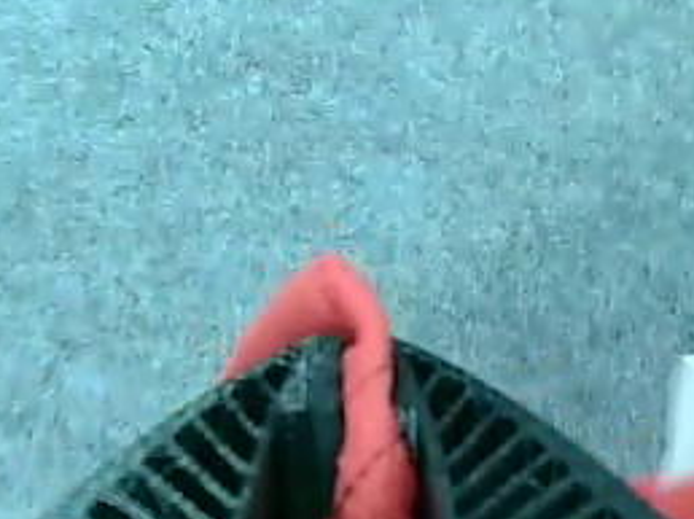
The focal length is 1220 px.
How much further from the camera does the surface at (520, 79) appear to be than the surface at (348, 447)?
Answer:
248mm.
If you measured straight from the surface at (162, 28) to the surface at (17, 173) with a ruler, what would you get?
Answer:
58mm.
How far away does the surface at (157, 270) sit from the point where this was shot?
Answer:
334mm.
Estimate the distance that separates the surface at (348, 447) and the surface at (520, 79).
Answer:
265mm.
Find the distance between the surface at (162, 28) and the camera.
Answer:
351mm.
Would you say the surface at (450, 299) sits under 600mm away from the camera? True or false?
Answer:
True.
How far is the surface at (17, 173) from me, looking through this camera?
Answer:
333mm.
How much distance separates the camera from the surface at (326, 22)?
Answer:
362mm.
